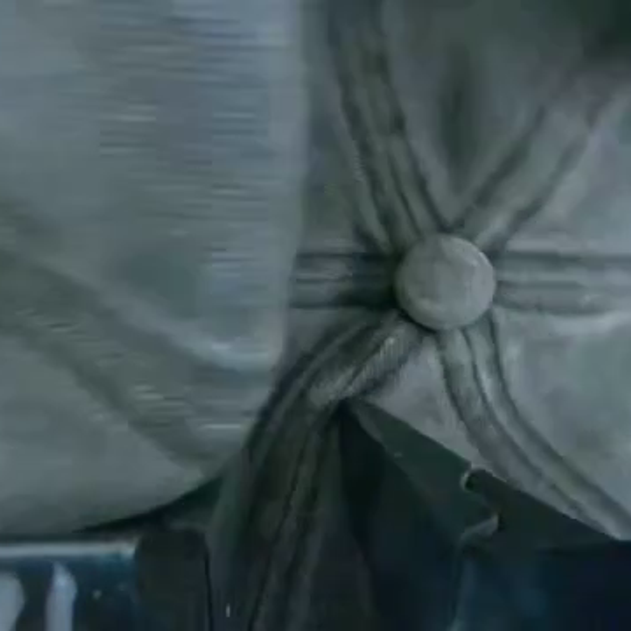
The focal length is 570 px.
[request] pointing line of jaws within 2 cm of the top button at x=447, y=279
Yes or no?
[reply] no
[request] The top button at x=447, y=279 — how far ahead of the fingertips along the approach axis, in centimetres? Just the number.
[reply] 0.6
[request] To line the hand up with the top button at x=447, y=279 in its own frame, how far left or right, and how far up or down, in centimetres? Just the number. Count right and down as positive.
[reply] [2.8, -2.7]
